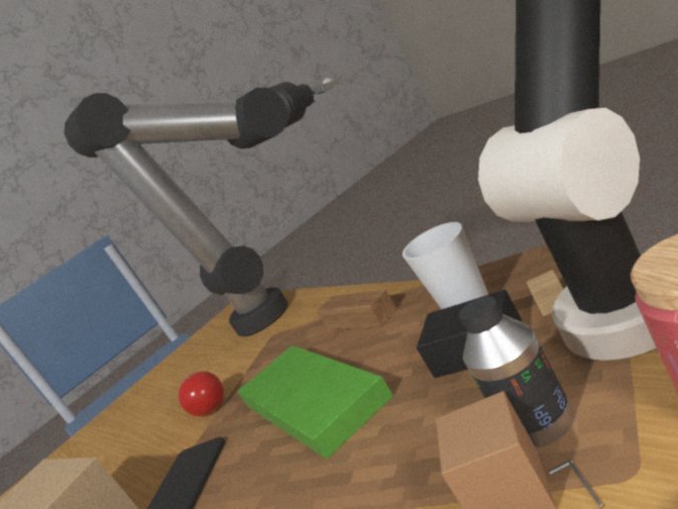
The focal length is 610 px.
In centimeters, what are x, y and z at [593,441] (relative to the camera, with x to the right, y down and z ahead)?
(18.9, 13.9, 45.9)

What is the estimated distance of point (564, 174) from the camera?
45.5 cm

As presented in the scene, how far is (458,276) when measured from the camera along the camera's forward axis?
2.211 feet

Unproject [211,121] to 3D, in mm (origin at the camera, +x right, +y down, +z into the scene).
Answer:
(-201, -209, 963)

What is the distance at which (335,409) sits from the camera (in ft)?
2.085

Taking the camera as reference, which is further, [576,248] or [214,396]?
[214,396]

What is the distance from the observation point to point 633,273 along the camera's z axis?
1.352 ft

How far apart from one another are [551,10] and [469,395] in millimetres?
343

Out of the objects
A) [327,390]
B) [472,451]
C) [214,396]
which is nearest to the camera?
[472,451]

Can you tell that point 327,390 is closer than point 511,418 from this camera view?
No

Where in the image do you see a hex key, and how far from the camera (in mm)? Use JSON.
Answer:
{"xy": [580, 478], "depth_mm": 433}

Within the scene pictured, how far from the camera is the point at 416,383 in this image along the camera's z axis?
65.3cm

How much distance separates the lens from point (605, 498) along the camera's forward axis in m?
0.412

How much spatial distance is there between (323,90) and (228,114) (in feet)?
0.727

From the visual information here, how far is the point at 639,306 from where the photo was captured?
0.410 m

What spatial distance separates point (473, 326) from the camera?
1.525 feet

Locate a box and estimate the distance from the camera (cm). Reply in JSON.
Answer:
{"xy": [315, 398], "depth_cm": 67.9}

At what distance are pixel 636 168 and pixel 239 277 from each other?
0.679 metres

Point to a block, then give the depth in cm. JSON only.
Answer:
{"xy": [357, 310], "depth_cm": 82.6}

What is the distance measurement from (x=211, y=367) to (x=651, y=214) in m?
1.628
